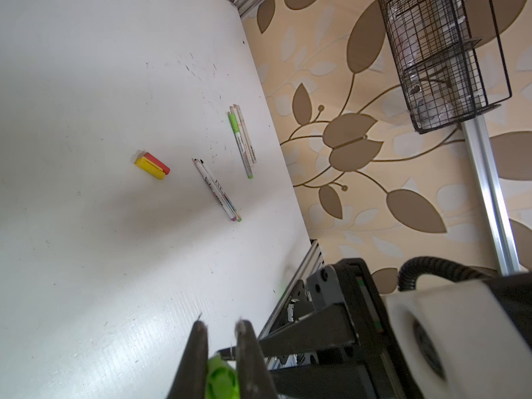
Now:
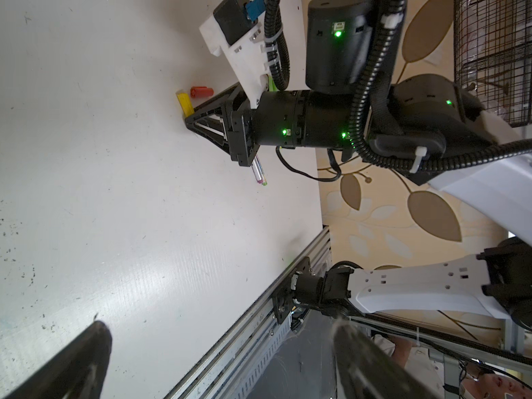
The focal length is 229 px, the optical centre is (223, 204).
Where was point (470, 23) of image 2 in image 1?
[400, 33]
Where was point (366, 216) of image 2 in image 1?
[350, 223]
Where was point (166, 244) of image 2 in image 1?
[134, 322]
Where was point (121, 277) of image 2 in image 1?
[82, 381]
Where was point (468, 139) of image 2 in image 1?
moved
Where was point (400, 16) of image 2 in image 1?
moved
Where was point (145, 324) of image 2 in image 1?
out of view
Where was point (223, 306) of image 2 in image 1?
hidden
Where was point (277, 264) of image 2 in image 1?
[269, 298]
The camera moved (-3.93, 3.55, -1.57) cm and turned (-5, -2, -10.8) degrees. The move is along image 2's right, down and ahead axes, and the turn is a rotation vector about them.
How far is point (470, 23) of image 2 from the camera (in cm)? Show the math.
In image 1: (400, 33)
Lens distortion: small, but non-square pixels can throw off triangulation
Depth ≈ 43.3 cm
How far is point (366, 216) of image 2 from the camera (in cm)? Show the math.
In image 1: (350, 223)
Lens distortion: small
Without the rotation = (350, 223) rotated by (5, 2, 10.8) degrees = (355, 228)
Disparity in y = 228 - 216 = 12 px
Pixels from centre = 228 - 204 = 24 px
Depth = (focal length · move down - pixels from centre · move ahead) / disparity = (229 · 3.55 - 24 · (-1.57)) / 12 = (812.95 - (-37.68)) / 12 = 850.63 / 12 = 70.9 cm
